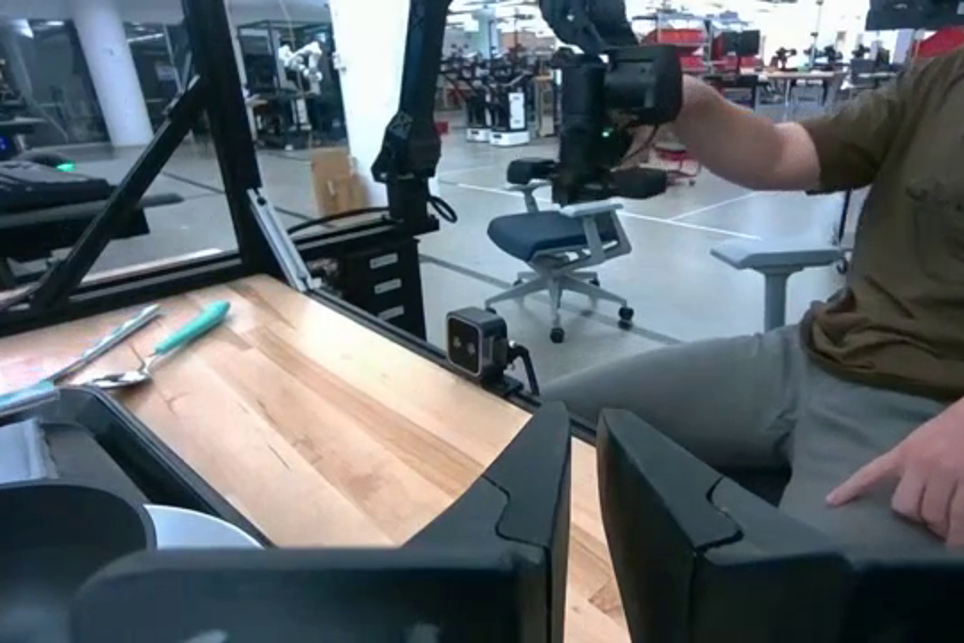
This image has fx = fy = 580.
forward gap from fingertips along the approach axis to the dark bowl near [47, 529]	9.6 cm
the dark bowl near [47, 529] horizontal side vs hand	left
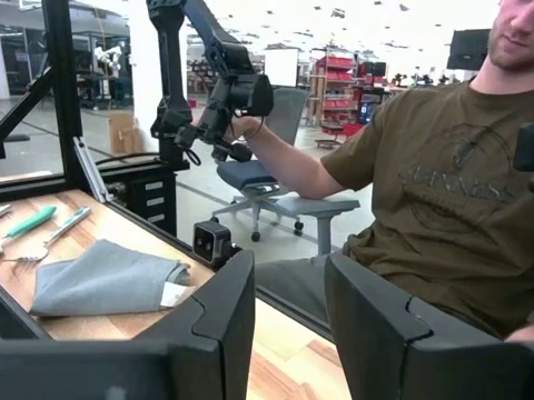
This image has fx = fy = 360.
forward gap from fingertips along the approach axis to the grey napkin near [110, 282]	25.3 cm
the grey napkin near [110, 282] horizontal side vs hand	left
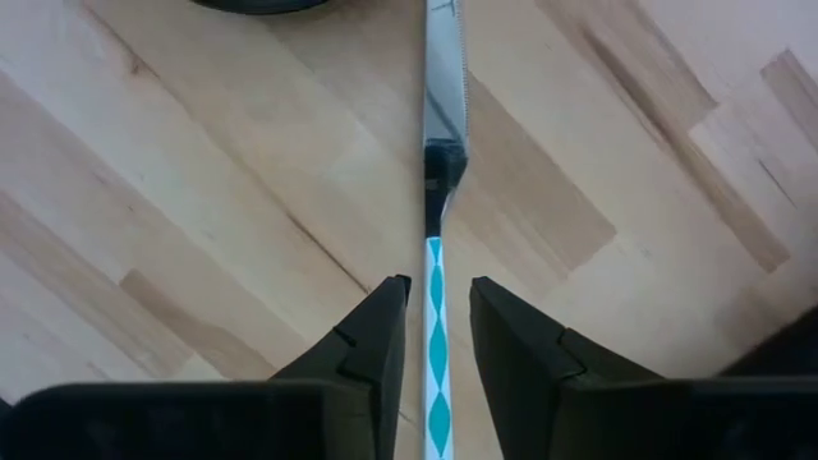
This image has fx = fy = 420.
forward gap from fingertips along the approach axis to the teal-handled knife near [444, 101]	7.0 cm
